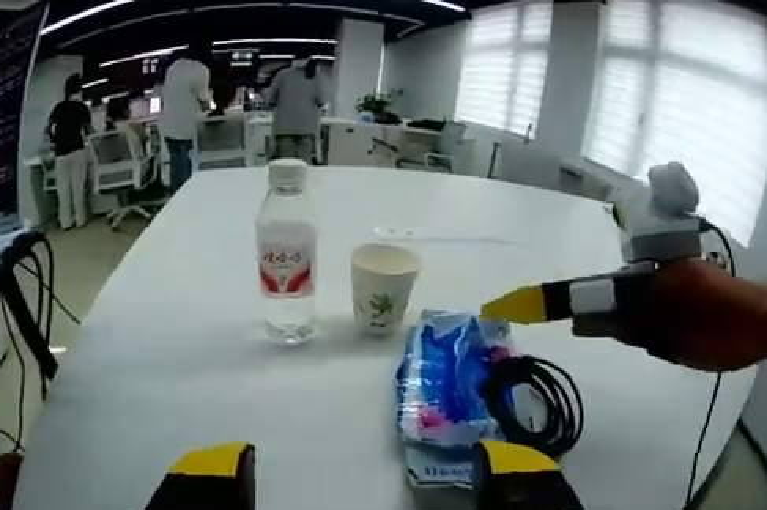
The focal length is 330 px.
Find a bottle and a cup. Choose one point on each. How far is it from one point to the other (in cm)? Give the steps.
Bottle: pixel (284, 227), depth: about 26.7 cm
Cup: pixel (386, 269), depth: about 32.5 cm
Offset across the image: about 9.3 cm
Depth offset = 32.5 - 26.7 = 5.8 cm
Distance = sqrt(offset across the image^2 + depth offset^2) = sqrt(9.3^2 + 5.8^2) = 11.0 cm
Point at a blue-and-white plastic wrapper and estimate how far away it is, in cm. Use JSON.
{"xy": [452, 348], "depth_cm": 30.2}
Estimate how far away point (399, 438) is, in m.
0.255
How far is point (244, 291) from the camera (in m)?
0.406
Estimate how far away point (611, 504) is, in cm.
18.9
